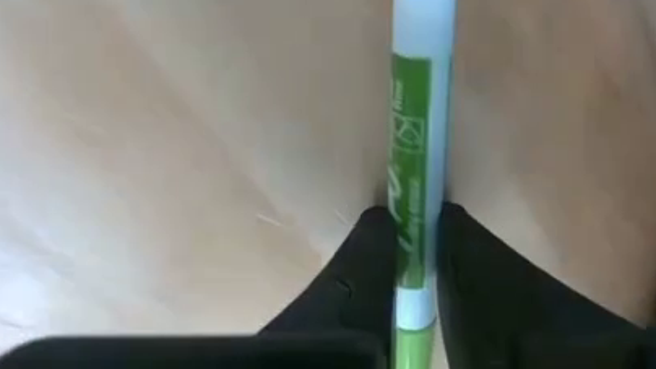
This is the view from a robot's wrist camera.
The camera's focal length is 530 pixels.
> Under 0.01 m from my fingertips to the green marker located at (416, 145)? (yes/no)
no
